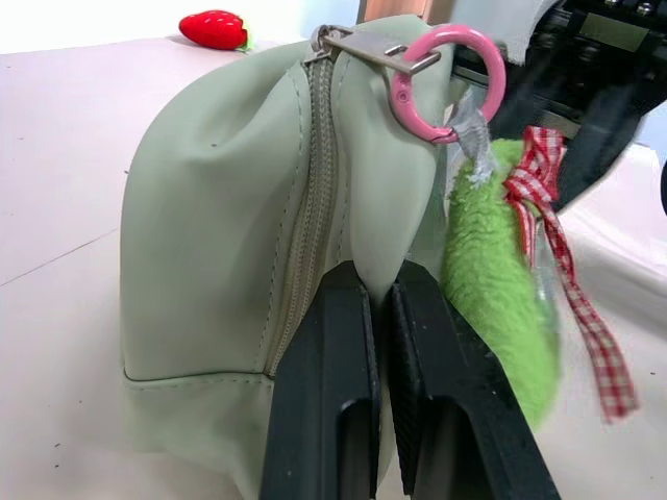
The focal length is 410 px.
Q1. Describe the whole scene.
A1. Black gripper fingers are pinching a pale green zippered pouch above a light-colored surface. A pink ring and a fuzzy green charm with a checked ribbon hang from the pouch's zipper pull. A red strawberry-shaped object lies in the background, and part of some dark equipment is visible at the upper right.

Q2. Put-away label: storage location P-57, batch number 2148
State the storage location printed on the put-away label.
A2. The storage location is P-57.

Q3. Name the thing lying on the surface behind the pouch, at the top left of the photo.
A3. A red strawberry-shaped object

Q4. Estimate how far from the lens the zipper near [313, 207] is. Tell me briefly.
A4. That's 9.9 cm.

